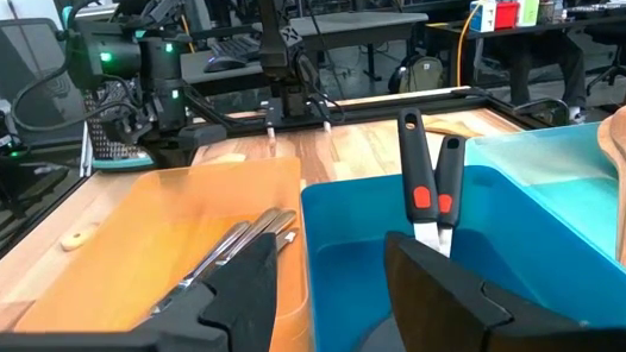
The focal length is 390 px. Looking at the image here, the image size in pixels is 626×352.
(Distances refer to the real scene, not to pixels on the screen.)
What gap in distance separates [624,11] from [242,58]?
242.9 cm

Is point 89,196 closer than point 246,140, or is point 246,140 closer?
point 89,196

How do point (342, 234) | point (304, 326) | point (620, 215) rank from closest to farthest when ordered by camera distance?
point (304, 326) < point (620, 215) < point (342, 234)

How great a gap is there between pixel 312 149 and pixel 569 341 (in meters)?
0.61

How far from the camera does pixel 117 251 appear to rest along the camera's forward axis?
14.08 inches

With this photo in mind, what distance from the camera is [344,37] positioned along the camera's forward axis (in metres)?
1.34

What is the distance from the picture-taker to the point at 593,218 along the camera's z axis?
0.40 meters

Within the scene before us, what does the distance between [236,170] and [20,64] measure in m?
2.01

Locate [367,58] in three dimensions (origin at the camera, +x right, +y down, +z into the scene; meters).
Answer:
(0.448, -0.978, 3.270)

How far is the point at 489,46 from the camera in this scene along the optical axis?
8.245ft

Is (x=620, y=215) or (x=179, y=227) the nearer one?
(x=620, y=215)

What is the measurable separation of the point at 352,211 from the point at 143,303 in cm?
21.3

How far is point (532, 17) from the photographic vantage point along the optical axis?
2177mm

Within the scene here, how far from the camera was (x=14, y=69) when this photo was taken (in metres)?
1.80

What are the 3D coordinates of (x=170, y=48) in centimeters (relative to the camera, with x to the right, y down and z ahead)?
(-17.7, -15.9, 47.6)

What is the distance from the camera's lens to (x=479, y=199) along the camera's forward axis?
0.40m

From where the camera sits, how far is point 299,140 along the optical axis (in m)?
0.70

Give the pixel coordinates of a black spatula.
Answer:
(425,180)
